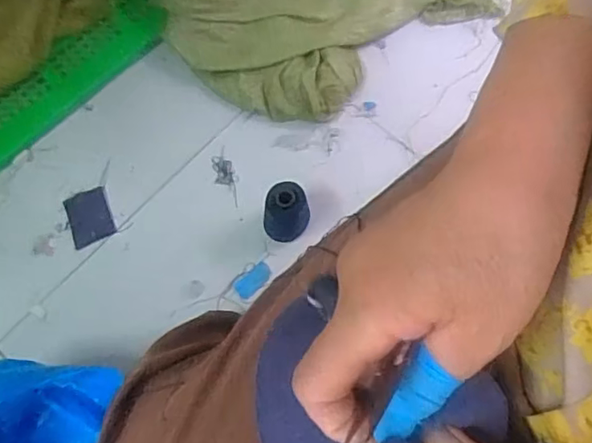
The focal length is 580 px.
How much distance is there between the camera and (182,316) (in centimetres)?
81.2

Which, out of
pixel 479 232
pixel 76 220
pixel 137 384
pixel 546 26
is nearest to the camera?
pixel 479 232

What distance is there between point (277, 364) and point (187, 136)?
2.221 feet

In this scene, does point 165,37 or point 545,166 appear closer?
point 545,166

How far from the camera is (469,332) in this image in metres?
0.21

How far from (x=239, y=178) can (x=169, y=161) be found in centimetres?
11.3

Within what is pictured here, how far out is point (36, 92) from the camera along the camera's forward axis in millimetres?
915

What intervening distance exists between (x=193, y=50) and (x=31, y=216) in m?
0.35

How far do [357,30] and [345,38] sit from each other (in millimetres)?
24

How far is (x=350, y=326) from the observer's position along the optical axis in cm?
21.4

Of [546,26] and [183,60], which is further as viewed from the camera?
[183,60]

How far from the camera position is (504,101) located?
0.738 ft

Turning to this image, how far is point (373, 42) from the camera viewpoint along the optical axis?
91.2cm

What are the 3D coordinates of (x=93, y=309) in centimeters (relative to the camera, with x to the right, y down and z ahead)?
(-28.6, 12.4, 82.4)

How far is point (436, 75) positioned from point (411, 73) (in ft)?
0.13

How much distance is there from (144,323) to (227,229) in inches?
6.89

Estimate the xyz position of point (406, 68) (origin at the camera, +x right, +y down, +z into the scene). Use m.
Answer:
(0.174, -0.240, 0.913)

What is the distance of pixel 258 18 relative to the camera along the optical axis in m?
0.90

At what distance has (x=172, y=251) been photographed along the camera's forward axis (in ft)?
2.75

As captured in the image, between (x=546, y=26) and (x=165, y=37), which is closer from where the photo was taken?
(x=546, y=26)

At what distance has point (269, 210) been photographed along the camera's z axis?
2.436 feet

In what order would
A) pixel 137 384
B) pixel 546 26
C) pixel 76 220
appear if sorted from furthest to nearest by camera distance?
1. pixel 76 220
2. pixel 137 384
3. pixel 546 26

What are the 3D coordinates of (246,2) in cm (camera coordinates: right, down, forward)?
(-7.7, -34.1, 89.8)
